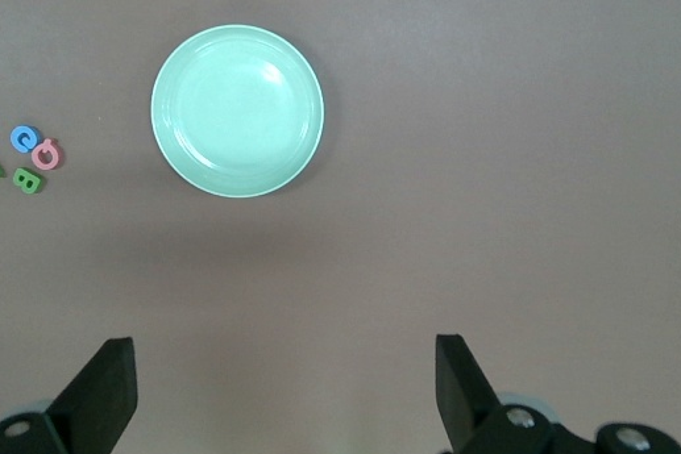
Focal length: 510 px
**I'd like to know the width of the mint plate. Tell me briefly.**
I'd say 200 millimeters.

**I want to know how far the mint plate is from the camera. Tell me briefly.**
607 millimeters, roughly.

